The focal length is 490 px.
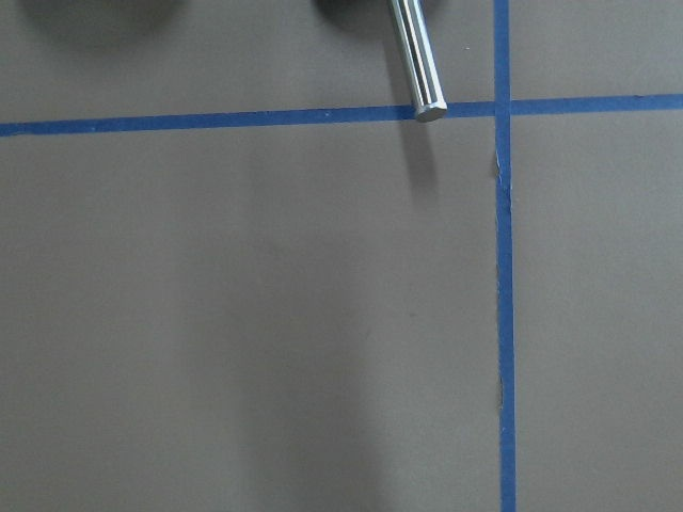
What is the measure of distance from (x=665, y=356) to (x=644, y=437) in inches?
2.19

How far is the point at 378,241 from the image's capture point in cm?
34.0

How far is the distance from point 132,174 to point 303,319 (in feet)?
0.527

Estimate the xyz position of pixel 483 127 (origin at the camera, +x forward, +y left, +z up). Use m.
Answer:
(0.332, -0.095, 0.086)

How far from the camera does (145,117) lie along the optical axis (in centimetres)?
35.2

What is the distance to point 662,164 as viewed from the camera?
323mm

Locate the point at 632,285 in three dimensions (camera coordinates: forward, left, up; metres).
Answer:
(0.326, -0.191, -0.020)

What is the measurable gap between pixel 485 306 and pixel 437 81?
0.150 m

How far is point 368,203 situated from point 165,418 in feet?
0.694

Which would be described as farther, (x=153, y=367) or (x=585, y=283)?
(x=153, y=367)

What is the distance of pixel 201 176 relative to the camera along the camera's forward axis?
0.350m

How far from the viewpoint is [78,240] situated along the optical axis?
358mm

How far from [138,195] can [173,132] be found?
5.2 centimetres

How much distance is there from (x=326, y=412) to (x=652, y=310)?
22.9cm

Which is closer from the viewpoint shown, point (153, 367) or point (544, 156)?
point (544, 156)

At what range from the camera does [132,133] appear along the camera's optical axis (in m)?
0.353

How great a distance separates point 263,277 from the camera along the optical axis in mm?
347

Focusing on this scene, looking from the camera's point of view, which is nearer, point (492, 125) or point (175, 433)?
point (492, 125)

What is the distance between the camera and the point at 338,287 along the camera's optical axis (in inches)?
13.49

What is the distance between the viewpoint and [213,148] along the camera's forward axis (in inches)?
13.73

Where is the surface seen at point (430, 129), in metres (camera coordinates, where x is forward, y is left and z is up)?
(0.336, -0.060, 0.085)
